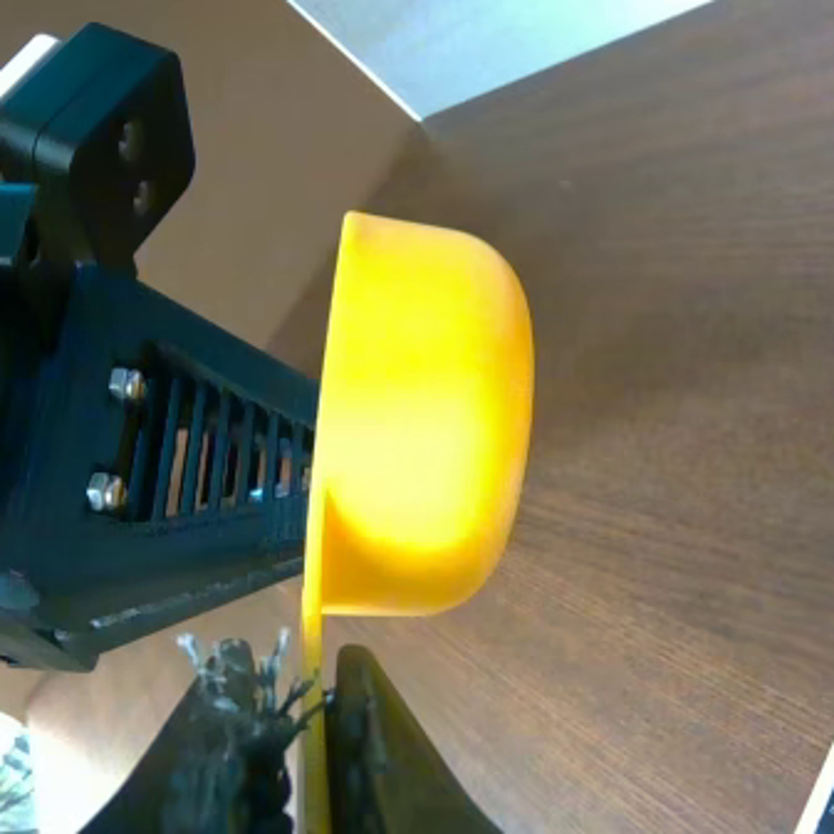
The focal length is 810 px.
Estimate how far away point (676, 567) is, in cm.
32.7
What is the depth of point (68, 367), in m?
0.144
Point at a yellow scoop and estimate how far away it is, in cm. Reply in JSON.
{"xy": [424, 397], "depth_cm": 10.5}
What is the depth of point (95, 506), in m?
0.134
